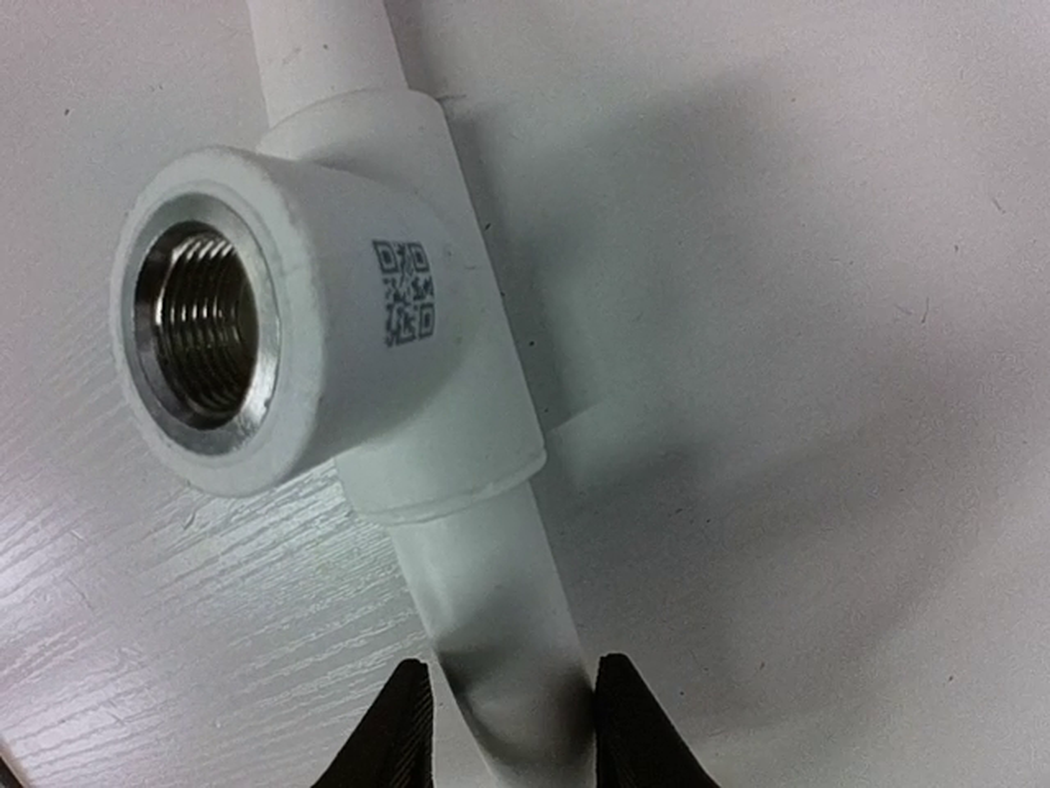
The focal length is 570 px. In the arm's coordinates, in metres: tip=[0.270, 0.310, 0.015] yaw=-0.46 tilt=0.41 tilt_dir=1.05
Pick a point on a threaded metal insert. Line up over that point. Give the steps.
Threaded metal insert: at (194, 299)
Where the gripper would land: (525, 677)
Error right in the picture ≈ -0.040 m
Error up in the picture ≈ 0.064 m
Picture right, in the arm's axes = (cos(yaw), sin(yaw)) = (cos(-0.46), sin(-0.46)) = (0.896, -0.444)
Picture up, in the arm's axes = (-sin(yaw), cos(yaw)) = (0.444, 0.896)
Move = error right * picture right + error up * picture up = -0.040 * (0.896, -0.444) + 0.064 * (0.444, 0.896) = (-0.007, 0.075) m
Goal = tip + move = (0.270, 0.310) + (-0.007, 0.075) = (0.263, 0.385) m
Distance to move = sqrt((-0.007)^2 + 0.075^2) = 0.075 m
Already lined up (within 0.02 m)? 0.075 >= 0.02, so no
